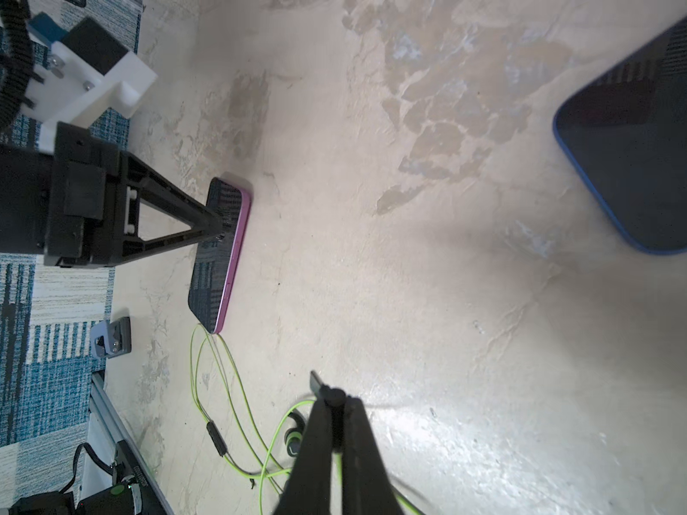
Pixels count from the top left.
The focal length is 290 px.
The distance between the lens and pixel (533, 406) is 0.139 m.
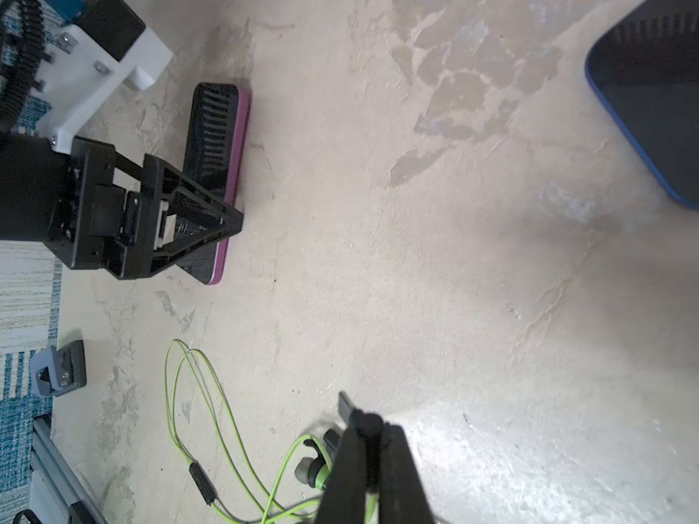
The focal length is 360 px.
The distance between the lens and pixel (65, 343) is 0.544 m.
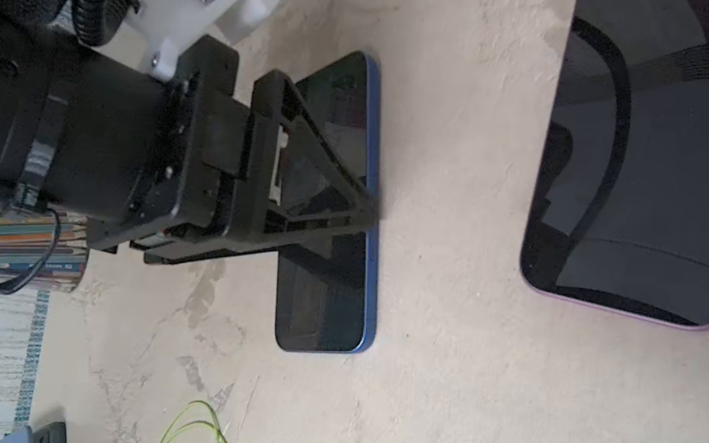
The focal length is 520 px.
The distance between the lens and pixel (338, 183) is 0.257 m.
